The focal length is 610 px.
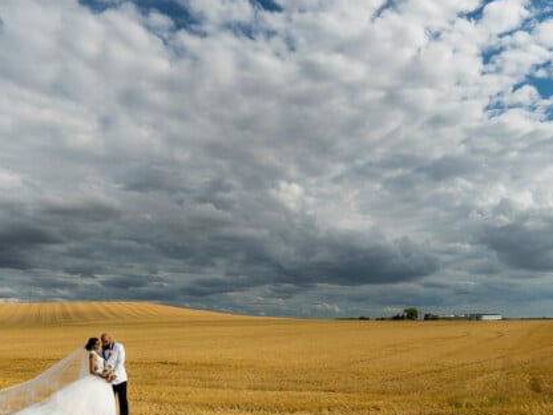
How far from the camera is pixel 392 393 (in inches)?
1010

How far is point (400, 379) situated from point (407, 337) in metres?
40.1

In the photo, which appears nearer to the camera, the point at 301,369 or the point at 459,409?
the point at 459,409

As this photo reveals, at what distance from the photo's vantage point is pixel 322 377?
3099 centimetres

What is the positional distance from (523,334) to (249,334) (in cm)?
3072

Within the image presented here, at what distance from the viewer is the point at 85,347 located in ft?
54.5

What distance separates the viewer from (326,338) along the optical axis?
226ft

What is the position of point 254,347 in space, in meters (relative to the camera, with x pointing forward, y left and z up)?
(52.42, 2.07, -12.01)

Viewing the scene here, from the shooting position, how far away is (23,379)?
28627mm

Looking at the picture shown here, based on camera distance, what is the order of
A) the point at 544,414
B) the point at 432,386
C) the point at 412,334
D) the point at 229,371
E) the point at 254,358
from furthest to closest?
the point at 412,334
the point at 254,358
the point at 229,371
the point at 432,386
the point at 544,414

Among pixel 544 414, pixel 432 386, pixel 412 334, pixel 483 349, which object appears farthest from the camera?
pixel 412 334

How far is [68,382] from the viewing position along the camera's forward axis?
17336 mm

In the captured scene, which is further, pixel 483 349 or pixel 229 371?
pixel 483 349

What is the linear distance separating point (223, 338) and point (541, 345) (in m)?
32.1

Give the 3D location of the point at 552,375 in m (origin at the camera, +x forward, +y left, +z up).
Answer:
(30.15, -12.37, -7.68)

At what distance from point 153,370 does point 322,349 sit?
20.9 metres

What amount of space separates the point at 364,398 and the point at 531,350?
27.2 meters

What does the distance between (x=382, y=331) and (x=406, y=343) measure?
2408 centimetres

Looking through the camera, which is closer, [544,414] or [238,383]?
[544,414]

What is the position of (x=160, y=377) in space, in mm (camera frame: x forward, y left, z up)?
(30249, 5915, -8558)

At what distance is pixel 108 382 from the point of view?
53.8 ft

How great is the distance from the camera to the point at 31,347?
173 feet

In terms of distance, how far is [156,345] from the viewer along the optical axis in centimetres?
5687
